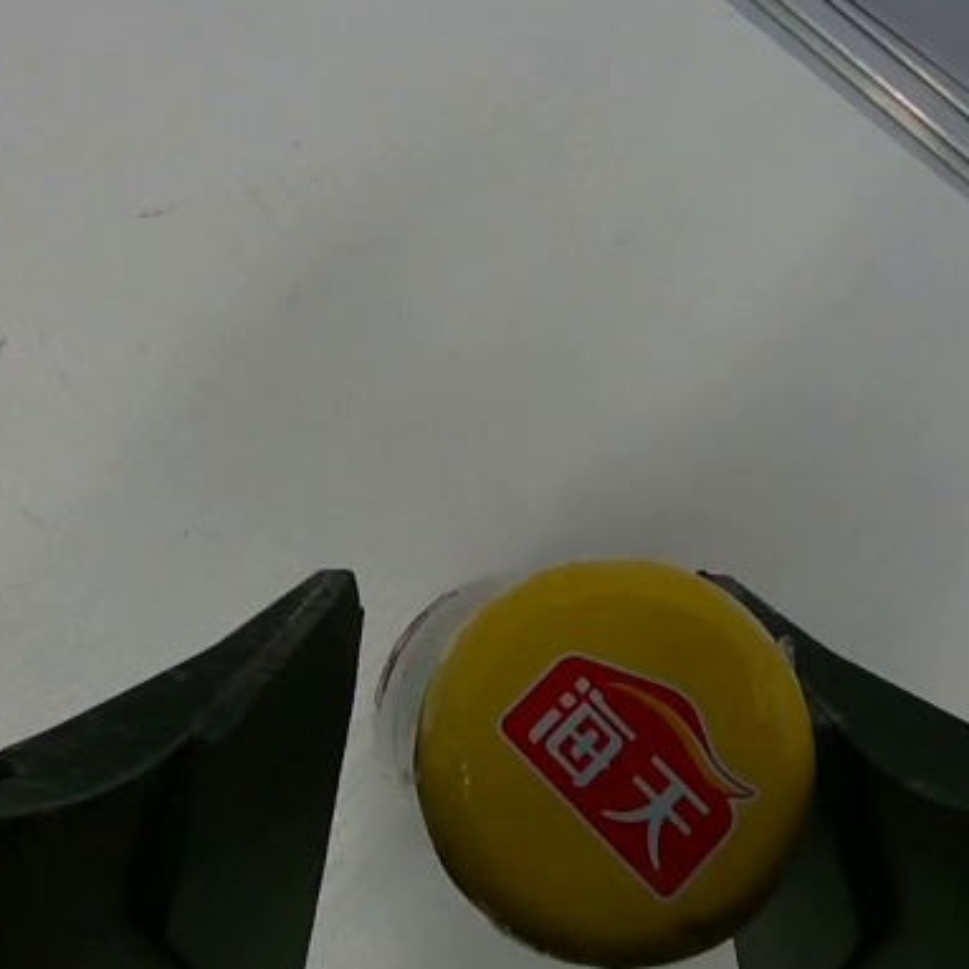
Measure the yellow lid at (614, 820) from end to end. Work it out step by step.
Real size: about 3.1 cm
Edge pixels: (614, 562), (614, 965)
Apparent size = 965 - 562 = 403 px
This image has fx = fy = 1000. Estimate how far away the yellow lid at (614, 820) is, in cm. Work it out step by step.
Depth = focal length * real size / apparent size = 1000 * 3.1 / 403 = 7.7 cm
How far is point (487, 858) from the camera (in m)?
0.077
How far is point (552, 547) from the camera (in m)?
0.271
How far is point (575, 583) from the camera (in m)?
0.083
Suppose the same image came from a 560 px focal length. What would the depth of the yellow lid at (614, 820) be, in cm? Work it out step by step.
Depth = focal length * real size / apparent size = 560 * 3.1 / 403 = 4.3 cm
